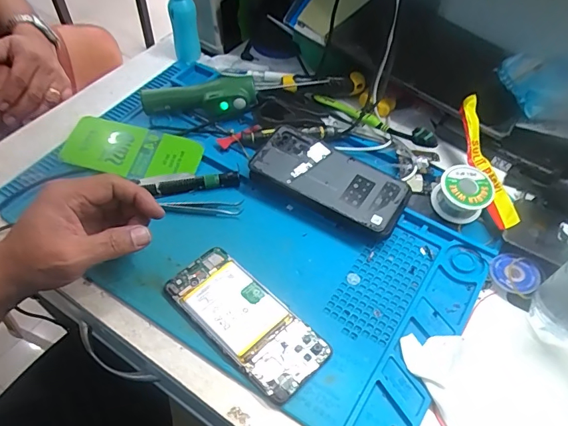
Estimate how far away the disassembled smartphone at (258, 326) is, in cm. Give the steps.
Opposite edges: (190, 263), (307, 380)
Actual size across the view ≈ 15.0 cm
Apparent size = √((307 - 190)² + (380 - 263)²) = 165 px
Focal length ≈ 420 px
Distance = focal length × actual size / apparent size = 420 × 15.0 / 165 = 38.2 cm
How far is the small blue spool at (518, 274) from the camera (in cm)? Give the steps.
Opposite edges: (489, 275), (541, 275)
Actual size across the view ≈ 5.1 cm
Apparent size = 541 - 489 = 52 px
Distance = focal length × actual size / apparent size = 420 × 5.1 / 52 = 41.2 cm
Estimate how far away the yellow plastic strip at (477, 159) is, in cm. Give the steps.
Opposite edges: (463, 100), (509, 229)
Actual size across the view ≈ 14.6 cm
Apparent size = √((509 - 463)² + (229 - 100)²) = 137 px
Distance = focal length × actual size / apparent size = 420 × 14.6 / 137 = 44.8 cm
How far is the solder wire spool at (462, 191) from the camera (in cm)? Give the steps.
Opposite edges: (430, 195), (494, 194)
Actual size across the view ≈ 6.7 cm
Apparent size = √((494 - 430)² + (195 - 194)²) = 64 px
Distance = focal length × actual size / apparent size = 420 × 6.7 / 64 = 44.0 cm
